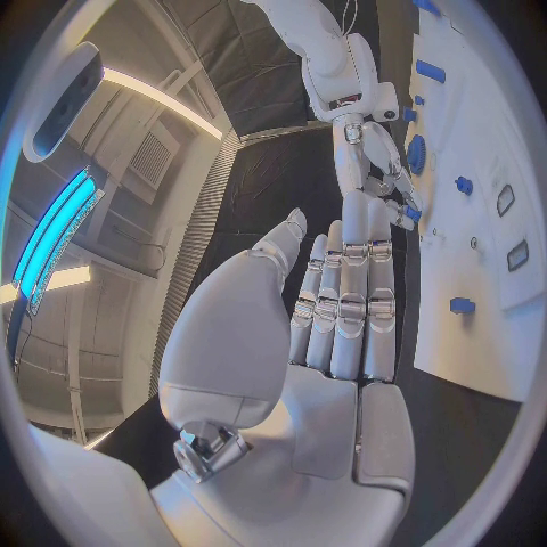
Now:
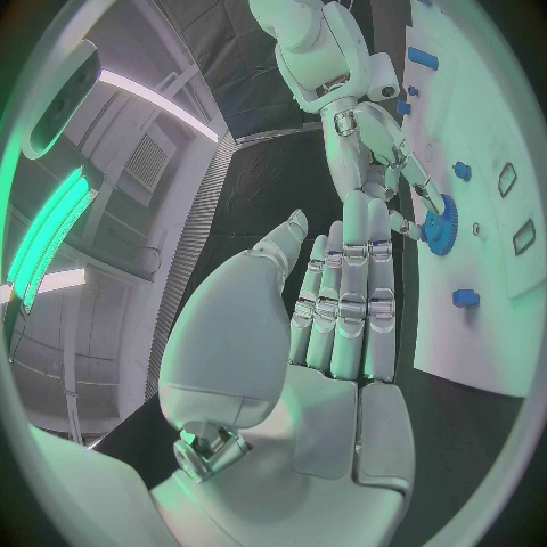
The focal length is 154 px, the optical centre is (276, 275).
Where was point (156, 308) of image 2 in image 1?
[161, 304]
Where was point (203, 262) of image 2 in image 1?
[207, 260]
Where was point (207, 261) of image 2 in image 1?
[212, 259]
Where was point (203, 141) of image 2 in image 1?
[207, 139]
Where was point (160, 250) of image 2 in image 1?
[164, 247]
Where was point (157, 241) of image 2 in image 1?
[162, 238]
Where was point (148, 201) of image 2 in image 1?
[152, 198]
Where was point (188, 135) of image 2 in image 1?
[192, 132]
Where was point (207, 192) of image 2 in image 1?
[212, 189]
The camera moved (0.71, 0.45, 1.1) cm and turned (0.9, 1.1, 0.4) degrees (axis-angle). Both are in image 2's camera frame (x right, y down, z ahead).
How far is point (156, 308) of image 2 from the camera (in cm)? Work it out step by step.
Match in image 1: (161, 304)
Lens distortion: too large to triangulate
Estimated depth ≈ 123.7 cm
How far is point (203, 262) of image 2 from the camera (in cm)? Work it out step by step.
Match in image 1: (207, 260)
Lens distortion: small
With the camera's turn undone = (207, 260) rotated by (-0.9, -1.1, -0.4) degrees = (203, 263)
Shift in y = 263 − 262 = 1 px, too small to triangulate
Estimated depth ≈ 110.4 cm
